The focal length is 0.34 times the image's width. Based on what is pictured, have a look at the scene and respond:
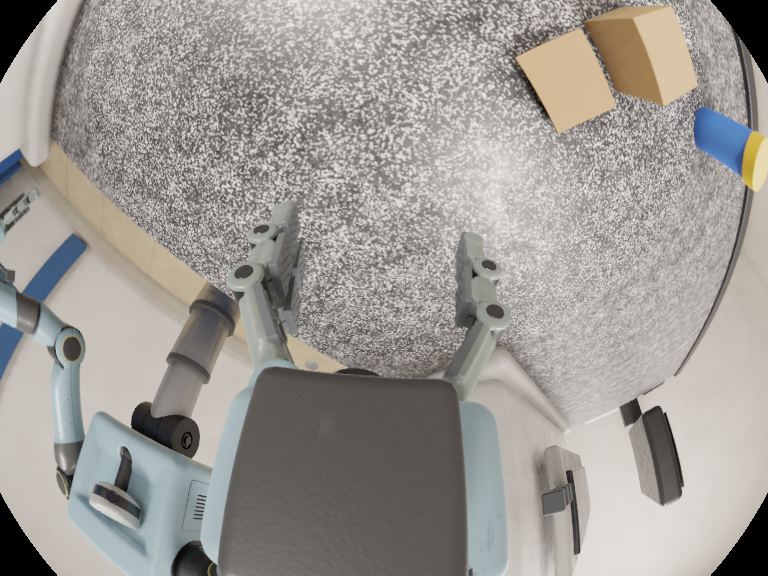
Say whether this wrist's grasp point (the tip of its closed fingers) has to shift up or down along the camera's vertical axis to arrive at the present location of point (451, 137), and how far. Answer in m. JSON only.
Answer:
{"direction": "up", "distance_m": 0.129}

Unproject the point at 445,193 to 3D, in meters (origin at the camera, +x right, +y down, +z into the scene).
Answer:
(0.069, -0.107, 0.278)

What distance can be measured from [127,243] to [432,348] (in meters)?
2.22

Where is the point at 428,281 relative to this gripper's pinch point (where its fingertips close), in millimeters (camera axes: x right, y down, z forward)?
(66, 16, 229)

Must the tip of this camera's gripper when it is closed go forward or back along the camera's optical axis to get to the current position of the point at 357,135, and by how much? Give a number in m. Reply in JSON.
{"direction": "forward", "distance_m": 0.092}

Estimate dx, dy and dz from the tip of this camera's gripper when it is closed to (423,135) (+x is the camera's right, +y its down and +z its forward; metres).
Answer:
(0.043, -0.129, 0.089)

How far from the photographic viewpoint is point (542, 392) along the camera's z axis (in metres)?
0.68

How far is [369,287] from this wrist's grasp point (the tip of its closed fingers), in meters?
0.24

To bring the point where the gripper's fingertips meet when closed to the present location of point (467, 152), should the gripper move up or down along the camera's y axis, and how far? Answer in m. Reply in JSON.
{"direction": "up", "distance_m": 0.118}

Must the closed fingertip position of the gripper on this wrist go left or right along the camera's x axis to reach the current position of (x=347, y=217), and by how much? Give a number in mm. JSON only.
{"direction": "left", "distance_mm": 41}

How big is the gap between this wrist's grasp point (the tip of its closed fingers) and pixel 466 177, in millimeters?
179

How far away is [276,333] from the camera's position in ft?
0.23

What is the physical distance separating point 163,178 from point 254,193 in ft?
0.52

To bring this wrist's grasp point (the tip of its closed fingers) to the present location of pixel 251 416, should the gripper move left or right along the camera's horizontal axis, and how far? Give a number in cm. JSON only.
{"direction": "left", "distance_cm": 1.6}

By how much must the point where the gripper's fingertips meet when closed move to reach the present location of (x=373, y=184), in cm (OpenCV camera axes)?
(-0.9, -8.9, 13.1)

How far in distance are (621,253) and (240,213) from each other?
1.922 feet

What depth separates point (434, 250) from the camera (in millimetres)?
334

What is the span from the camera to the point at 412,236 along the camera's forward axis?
12.63 inches

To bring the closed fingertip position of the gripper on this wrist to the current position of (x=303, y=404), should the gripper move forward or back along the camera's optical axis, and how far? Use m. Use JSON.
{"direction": "back", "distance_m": 0.111}

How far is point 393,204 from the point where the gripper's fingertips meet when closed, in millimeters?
164
